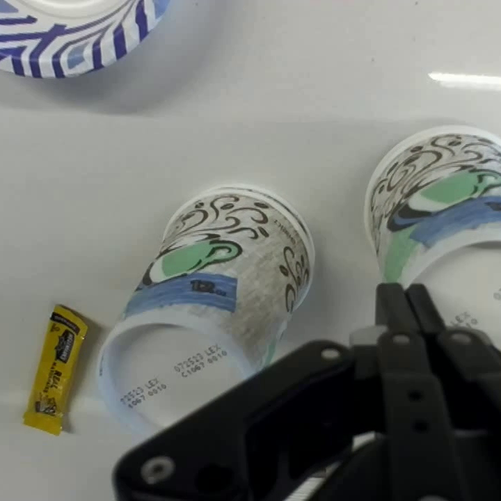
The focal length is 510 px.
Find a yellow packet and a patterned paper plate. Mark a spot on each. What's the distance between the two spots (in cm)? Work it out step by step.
Yellow packet: at (57, 368), depth ≈ 35.1 cm
Patterned paper plate: at (52, 41), depth ≈ 24.3 cm
Offset in the image plane ≈ 18.7 cm
Depth offset = 35.1 - 24.3 = 10.8 cm
Straight-line distance = √(offset in the image plane² + depth offset²) = √(18.7² + 10.8²) = 21.6 cm
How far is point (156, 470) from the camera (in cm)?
8.5
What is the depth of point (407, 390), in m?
0.10
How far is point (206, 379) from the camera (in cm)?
20.3
